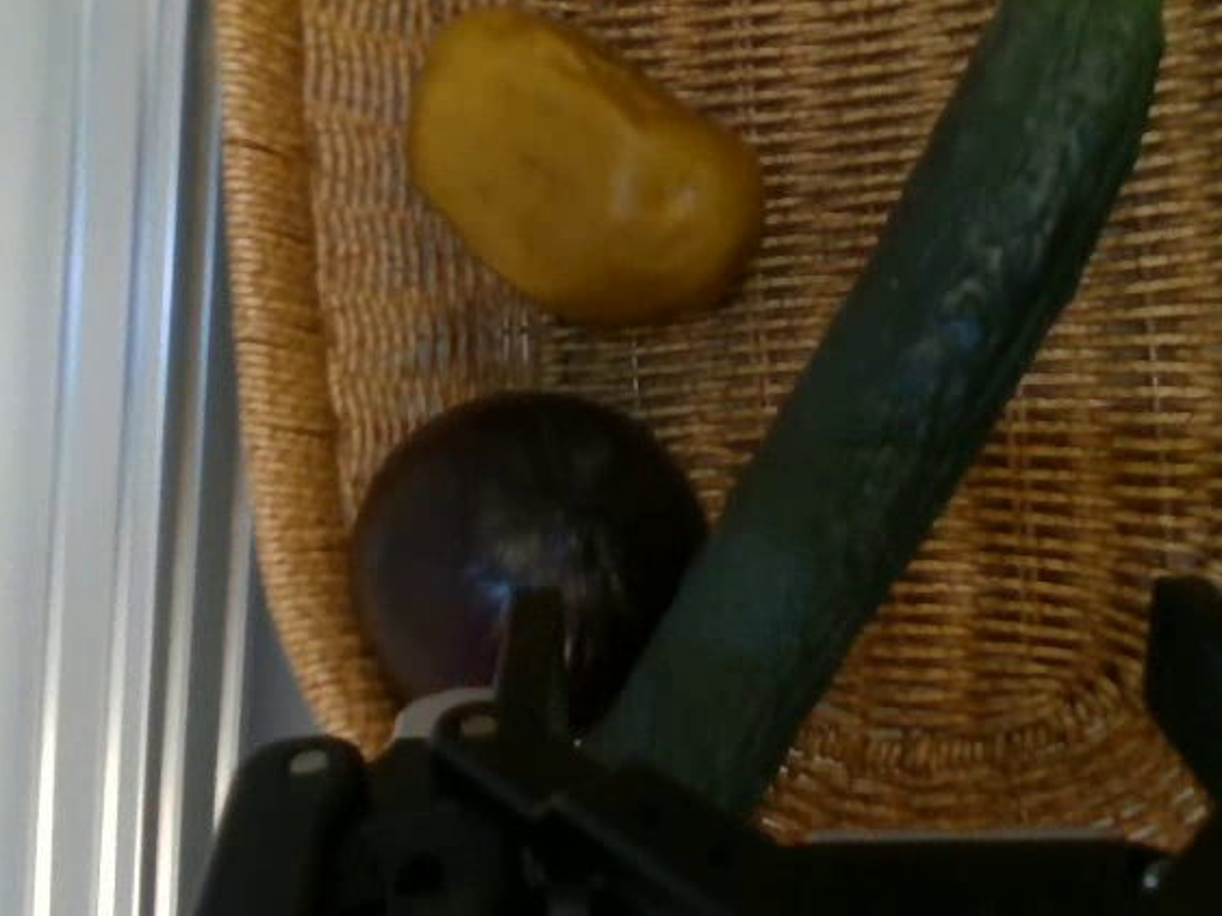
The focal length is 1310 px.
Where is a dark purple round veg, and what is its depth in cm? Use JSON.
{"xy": [528, 550], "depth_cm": 27.1}
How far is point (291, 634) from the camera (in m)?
0.30
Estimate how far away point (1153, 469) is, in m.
0.28
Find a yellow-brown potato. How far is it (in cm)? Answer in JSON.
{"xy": [584, 189], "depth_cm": 29.3}
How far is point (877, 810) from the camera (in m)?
0.31
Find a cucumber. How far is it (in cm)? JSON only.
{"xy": [930, 374], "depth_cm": 25.0}
